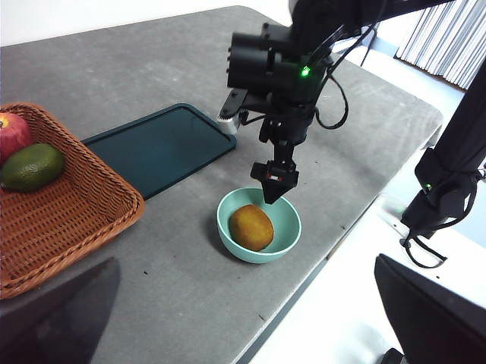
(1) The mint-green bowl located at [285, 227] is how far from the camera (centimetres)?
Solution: 50.6 cm
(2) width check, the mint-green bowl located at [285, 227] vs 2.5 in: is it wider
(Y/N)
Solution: Y
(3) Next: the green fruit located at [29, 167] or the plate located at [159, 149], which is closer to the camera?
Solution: the green fruit
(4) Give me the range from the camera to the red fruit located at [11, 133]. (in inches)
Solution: 18.3 in
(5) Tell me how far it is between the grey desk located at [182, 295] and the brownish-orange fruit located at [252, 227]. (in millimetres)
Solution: 126 mm
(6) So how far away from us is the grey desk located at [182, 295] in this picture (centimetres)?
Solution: 43.4 cm
